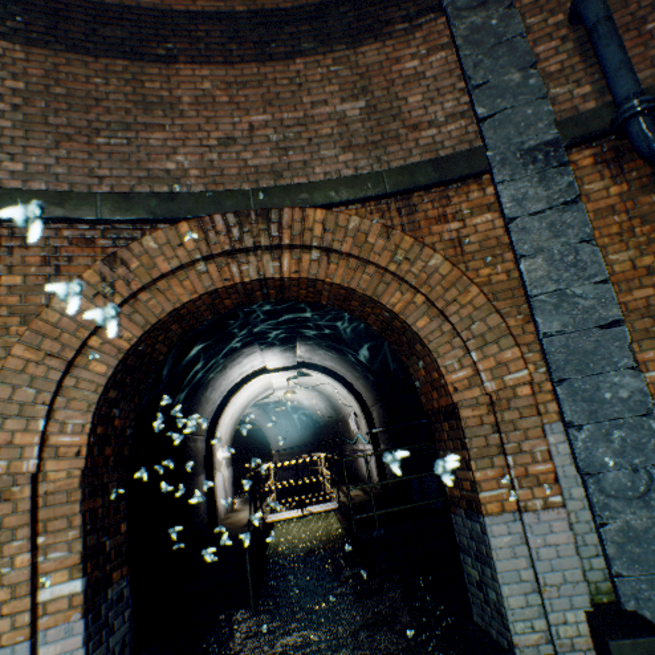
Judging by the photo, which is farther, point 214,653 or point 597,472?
point 214,653

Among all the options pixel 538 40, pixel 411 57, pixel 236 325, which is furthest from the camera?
pixel 236 325

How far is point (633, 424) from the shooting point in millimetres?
3272

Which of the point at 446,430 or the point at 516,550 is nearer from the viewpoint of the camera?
the point at 516,550

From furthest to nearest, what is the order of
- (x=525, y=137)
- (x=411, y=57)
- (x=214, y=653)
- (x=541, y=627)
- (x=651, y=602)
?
(x=214, y=653), (x=411, y=57), (x=525, y=137), (x=541, y=627), (x=651, y=602)

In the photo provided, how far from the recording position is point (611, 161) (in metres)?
3.88

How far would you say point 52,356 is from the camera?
3.58 metres

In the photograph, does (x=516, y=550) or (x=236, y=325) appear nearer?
(x=516, y=550)

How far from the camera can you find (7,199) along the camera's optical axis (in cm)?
387

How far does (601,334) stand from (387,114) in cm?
316

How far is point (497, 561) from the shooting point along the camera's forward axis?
353 cm

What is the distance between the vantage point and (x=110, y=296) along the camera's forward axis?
385 cm

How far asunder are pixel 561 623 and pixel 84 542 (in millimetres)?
3802

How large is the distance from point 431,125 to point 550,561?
4319 mm

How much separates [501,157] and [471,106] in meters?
0.81

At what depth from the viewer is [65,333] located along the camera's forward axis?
366 cm

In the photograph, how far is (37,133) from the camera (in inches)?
167

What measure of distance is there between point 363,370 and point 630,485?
660cm

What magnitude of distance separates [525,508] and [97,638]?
11.7 feet

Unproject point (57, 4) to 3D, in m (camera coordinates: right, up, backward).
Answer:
(-2.84, 3.42, -4.72)

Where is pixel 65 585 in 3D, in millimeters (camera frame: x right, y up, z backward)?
(-1956, -1941, -3301)

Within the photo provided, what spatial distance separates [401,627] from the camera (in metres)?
5.59

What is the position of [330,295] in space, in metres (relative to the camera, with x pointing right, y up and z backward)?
(0.05, 0.35, -4.63)
